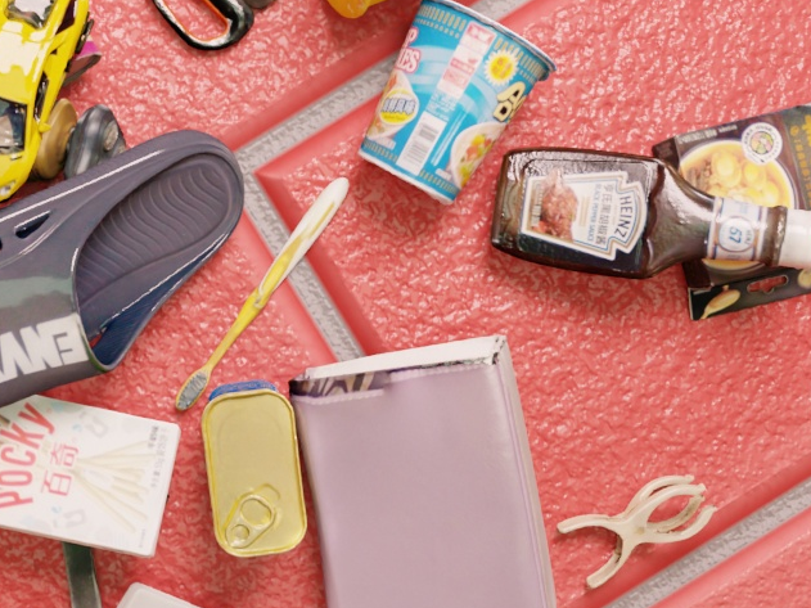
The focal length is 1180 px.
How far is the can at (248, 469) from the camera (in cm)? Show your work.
Edge pixels: (242, 382), (265, 556)
Actual size parallel to the image plane ≈ 11.3 cm
Size in pixels = √((265 - 242)² + (556 - 382)²) = 176 px
Distance = focal length · actual size / size in pixels = 1180 · 11.3 / 176 = 75.8 cm
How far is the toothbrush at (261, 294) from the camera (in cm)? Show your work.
Edge pixels: (347, 178), (176, 408)
Actual size parallel to the image plane ≈ 19.1 cm
Size in pixels = √((347 - 176)² + (408 - 178)²) = 287 px
Distance = focal length · actual size / size in pixels = 1180 · 19.1 / 287 = 78.5 cm
